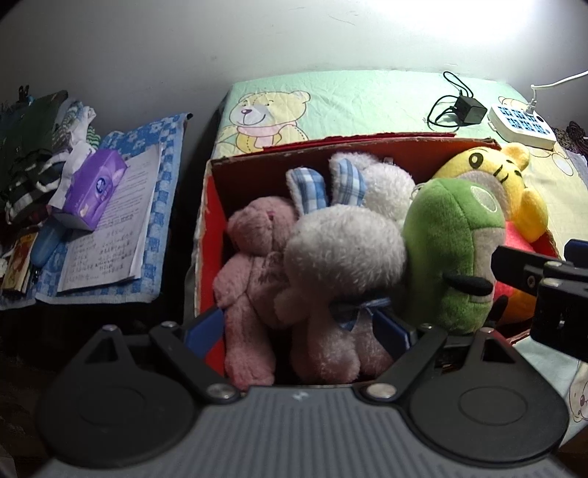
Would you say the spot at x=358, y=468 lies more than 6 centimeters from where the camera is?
No
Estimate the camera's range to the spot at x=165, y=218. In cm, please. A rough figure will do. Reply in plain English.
Approximately 39 centimeters.
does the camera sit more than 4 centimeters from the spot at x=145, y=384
Yes
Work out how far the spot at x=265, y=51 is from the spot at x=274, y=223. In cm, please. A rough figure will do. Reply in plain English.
Looks like 49 centimeters.
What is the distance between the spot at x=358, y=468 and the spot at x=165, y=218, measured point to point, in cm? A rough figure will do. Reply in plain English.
Looks like 43 centimeters.
